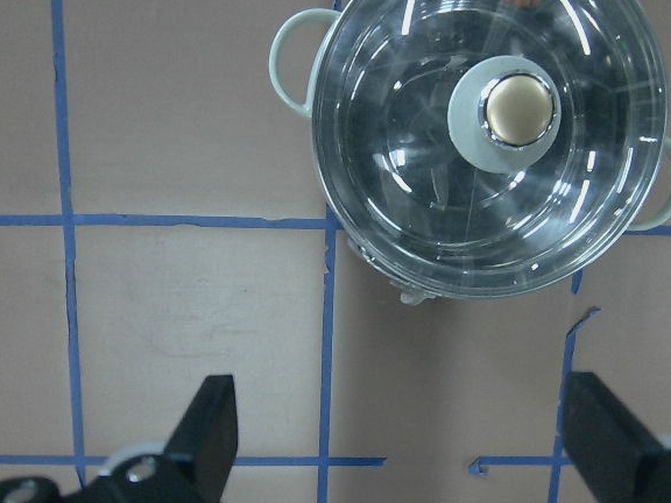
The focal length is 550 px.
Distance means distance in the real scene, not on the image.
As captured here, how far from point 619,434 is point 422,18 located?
348 mm

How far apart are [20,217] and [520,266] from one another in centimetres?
43.1

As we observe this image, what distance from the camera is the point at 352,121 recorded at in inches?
16.73

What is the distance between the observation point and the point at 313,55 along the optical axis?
1.585 feet

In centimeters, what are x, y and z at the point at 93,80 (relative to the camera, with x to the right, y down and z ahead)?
(-21.0, -14.8, 48.3)

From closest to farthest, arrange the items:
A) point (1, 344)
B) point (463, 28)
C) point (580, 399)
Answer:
point (580, 399) → point (463, 28) → point (1, 344)

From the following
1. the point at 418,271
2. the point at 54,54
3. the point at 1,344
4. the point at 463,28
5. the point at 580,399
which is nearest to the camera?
the point at 580,399

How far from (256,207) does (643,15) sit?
13.13 inches

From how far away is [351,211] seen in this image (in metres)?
0.371

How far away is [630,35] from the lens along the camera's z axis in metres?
0.357

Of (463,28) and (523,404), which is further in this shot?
(523,404)

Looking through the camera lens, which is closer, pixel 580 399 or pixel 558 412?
pixel 580 399

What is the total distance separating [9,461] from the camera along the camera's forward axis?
540 millimetres

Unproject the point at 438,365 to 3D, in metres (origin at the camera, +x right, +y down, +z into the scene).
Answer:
(0.100, 0.110, 0.526)

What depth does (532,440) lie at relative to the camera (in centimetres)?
53.8

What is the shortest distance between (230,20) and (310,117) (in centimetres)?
17.9

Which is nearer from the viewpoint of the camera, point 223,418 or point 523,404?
point 223,418

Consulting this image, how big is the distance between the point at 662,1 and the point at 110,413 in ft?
2.089

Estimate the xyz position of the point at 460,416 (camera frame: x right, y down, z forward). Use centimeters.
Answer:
(12.4, 16.3, 53.4)

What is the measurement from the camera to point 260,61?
1.580 feet

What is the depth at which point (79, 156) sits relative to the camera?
493 millimetres

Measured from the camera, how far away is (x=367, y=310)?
1.696ft

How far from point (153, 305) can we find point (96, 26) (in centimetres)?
25.0
